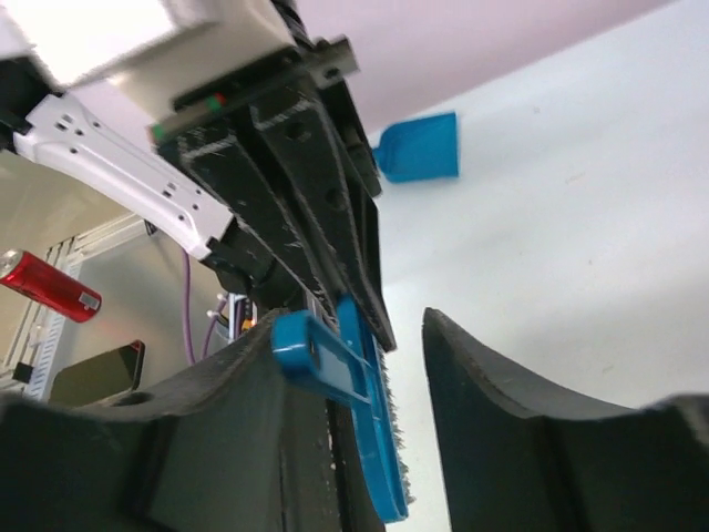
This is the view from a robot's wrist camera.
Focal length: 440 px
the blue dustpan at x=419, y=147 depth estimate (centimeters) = 63.2
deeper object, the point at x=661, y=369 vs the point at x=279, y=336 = point at x=661, y=369
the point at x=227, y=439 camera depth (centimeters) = 7.9
